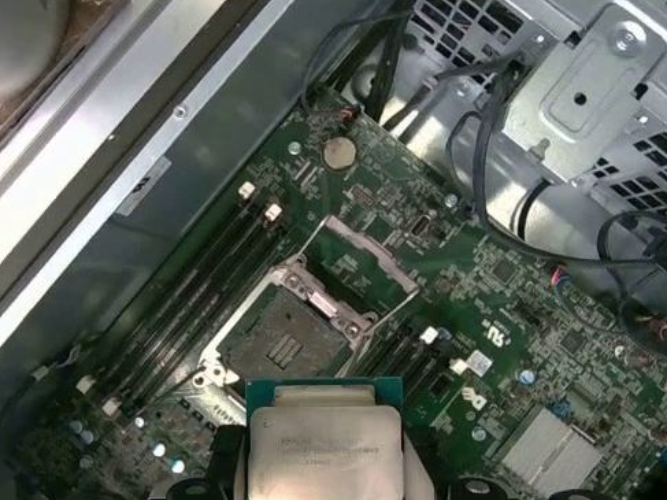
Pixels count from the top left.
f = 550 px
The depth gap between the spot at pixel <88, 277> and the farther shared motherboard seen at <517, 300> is 3.8 in.
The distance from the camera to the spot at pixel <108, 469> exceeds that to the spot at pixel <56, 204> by 5.5 in.
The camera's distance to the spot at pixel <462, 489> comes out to 4.5 in.
